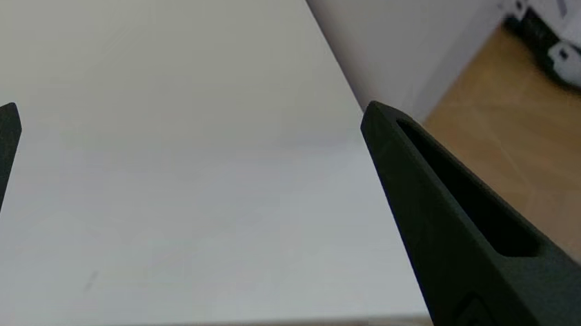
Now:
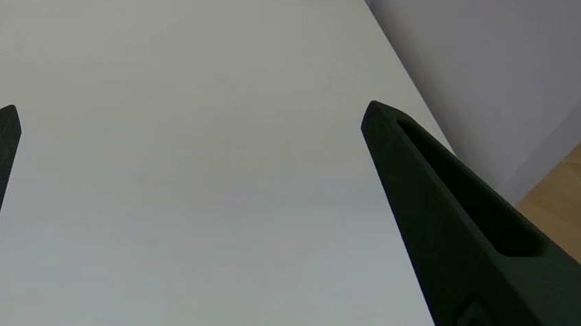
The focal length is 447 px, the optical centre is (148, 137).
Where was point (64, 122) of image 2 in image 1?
[9, 93]
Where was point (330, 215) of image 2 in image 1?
[248, 162]
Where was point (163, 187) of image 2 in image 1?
[104, 148]
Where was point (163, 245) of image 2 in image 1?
[105, 198]
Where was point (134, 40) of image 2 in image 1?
[71, 10]
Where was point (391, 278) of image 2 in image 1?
[296, 211]
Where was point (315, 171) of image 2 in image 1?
[237, 125]
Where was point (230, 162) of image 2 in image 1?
[163, 122]
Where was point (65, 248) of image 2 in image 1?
[18, 207]
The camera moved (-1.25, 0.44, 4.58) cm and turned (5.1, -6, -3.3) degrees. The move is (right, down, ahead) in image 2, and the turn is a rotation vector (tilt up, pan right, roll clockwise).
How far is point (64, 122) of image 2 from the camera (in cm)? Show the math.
Match in image 1: (9, 93)
Lens distortion: small
Without the rotation = (9, 93) rotated by (-5.1, 6, 3.3) degrees = (61, 127)
Disparity in y = 127 - 122 = 5 px, too small to triangulate
Depth ≈ 45.1 cm
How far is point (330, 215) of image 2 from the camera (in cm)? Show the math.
Match in image 1: (248, 162)
Lens distortion: small
Without the rotation = (248, 162) rotated by (-5.1, 6, 3.3) degrees = (297, 211)
Disparity in x = 297 - 330 = -33 px
Pixels from centre = 297 - 148 = 149 px
Depth = (focal length * move right - pixels from centre * move ahead) / disparity = (447 * (-1.25) - 149 * 4.58) / (-33) = (-558.75 - 682.42) / (-33) = -1241.17 / (-33) = 37.6 cm
